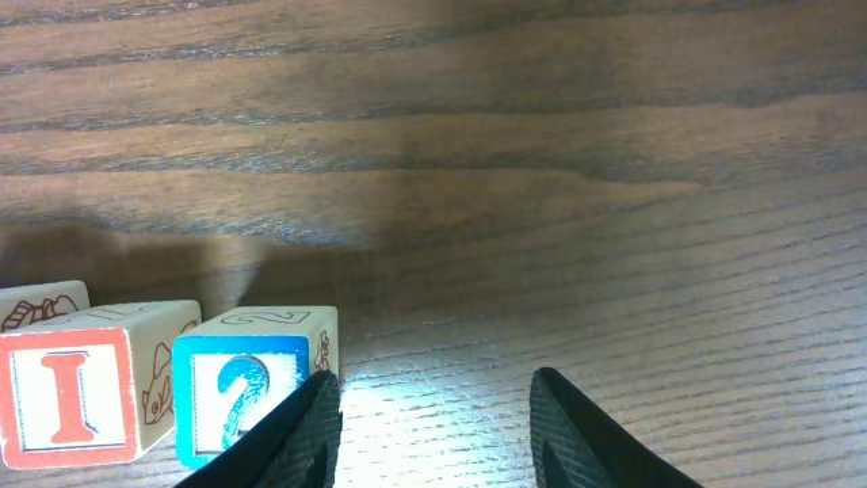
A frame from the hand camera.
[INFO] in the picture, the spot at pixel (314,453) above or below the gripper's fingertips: Below.
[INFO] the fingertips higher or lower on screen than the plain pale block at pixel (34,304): Lower.
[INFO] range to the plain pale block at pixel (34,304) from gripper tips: 9.8 cm.
